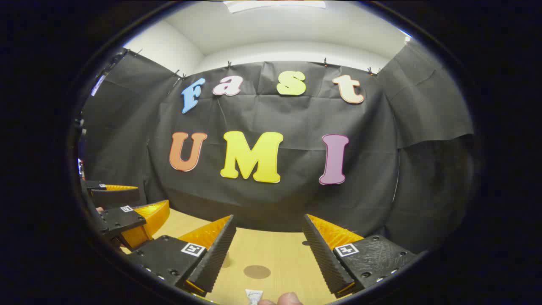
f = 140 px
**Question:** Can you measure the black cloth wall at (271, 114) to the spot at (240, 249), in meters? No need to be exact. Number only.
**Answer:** 0.72

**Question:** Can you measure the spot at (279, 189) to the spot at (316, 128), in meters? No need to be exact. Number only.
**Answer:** 0.38

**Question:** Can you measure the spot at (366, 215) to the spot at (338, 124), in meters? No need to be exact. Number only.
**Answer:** 0.55

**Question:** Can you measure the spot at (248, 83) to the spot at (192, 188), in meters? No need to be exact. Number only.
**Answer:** 0.82

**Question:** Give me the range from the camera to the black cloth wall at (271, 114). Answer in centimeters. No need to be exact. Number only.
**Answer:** 69

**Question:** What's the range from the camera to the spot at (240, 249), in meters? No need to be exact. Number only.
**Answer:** 0.40

